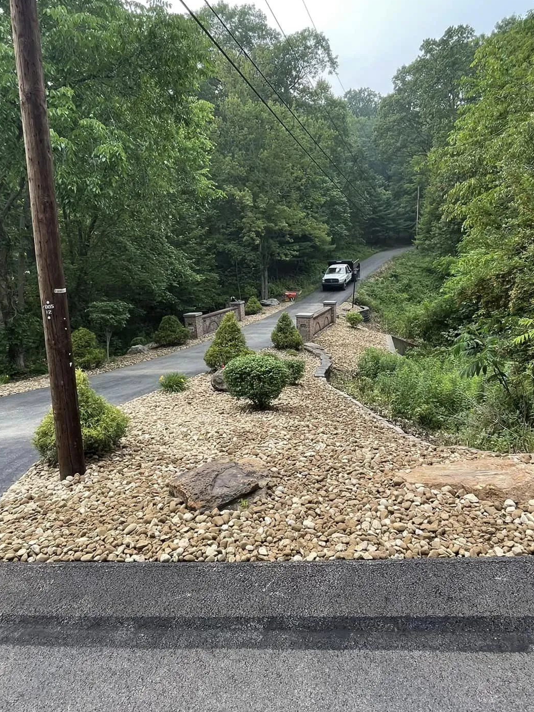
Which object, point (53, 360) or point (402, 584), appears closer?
point (402, 584)

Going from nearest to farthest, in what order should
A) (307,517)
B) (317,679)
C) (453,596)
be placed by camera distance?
(317,679)
(453,596)
(307,517)

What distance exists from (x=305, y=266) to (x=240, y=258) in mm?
8286

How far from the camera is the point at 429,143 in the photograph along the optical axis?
101 feet

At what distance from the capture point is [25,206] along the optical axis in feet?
35.3

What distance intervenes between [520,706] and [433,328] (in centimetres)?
1131

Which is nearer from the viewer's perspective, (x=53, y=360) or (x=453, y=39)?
(x=53, y=360)

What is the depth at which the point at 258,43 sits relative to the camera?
2745 cm

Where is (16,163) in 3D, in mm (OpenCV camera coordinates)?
(-4805, -3724, 8820)

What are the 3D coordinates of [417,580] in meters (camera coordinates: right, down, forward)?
(0.78, 1.14, 2.43)

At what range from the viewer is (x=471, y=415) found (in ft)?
16.8

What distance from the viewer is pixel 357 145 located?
35201mm

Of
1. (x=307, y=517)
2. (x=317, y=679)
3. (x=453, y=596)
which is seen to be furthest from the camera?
(x=307, y=517)

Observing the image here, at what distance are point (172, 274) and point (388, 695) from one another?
46.9 ft

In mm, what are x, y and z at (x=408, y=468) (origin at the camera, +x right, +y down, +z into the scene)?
(1124, 870, 3671)

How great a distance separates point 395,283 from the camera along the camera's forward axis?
76.3 feet

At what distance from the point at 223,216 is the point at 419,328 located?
12175mm

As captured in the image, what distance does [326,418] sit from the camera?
5601mm

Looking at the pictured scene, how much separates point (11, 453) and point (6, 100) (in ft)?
20.8

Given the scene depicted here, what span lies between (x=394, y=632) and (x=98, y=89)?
10299mm

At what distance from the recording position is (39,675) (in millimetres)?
2083

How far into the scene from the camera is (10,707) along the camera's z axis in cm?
194

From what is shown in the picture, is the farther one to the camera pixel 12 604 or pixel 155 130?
pixel 155 130
